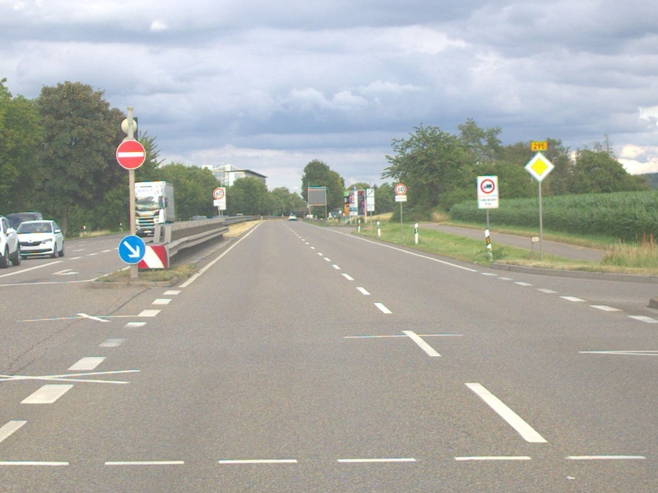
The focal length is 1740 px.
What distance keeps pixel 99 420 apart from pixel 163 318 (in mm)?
12412

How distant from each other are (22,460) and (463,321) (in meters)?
14.2

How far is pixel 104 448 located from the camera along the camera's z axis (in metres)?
11.3

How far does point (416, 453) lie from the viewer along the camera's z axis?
36.3 feet

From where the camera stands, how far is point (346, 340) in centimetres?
2088

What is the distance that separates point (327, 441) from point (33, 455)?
1.99 m

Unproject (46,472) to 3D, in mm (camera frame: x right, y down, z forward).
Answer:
(-1658, 1322, 10195)

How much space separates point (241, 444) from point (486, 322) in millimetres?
13227

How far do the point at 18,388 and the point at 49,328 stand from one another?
8156 mm

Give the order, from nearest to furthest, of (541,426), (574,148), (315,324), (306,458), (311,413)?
(306,458) < (541,426) < (311,413) < (315,324) < (574,148)

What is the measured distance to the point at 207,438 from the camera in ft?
38.7

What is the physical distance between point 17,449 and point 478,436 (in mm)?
3092

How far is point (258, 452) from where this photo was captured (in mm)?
11075

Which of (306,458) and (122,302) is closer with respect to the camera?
(306,458)

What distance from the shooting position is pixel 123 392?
48.7 feet

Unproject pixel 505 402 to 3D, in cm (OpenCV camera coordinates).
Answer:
(140, 124, 1397)

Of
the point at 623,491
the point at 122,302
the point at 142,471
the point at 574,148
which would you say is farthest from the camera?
the point at 574,148

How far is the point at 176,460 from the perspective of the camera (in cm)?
1078

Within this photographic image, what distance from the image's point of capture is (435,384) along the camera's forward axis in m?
15.4

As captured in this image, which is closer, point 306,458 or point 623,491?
point 623,491

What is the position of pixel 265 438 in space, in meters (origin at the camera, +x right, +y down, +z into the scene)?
(-0.43, 1.29, 11.77)

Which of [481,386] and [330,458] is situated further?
[481,386]

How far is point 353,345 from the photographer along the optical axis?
2009cm
